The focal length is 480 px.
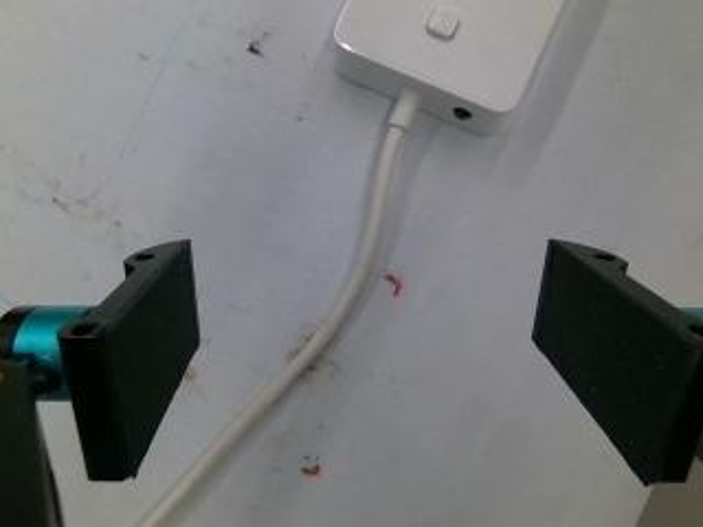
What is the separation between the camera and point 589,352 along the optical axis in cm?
9.4

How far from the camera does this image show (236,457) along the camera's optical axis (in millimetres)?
225

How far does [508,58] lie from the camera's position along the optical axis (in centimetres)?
20.5

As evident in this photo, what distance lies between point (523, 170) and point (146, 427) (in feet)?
0.67

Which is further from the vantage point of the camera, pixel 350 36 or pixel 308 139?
pixel 308 139

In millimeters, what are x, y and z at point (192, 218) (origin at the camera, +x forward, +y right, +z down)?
(232, -79, -22)

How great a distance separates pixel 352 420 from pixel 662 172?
0.613 ft

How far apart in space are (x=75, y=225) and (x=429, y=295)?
17.9cm

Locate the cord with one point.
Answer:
(343, 319)

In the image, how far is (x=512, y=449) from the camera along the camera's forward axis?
22.4 centimetres

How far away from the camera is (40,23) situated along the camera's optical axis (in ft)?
0.79

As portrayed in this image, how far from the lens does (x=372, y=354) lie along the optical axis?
22.7 centimetres

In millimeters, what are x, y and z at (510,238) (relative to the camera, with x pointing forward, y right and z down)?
(230, 75, -12)

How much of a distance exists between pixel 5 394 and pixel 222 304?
16.9 centimetres

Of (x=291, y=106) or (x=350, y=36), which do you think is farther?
(x=291, y=106)

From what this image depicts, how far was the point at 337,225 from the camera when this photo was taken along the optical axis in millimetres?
231

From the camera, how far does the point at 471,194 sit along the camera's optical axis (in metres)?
0.23
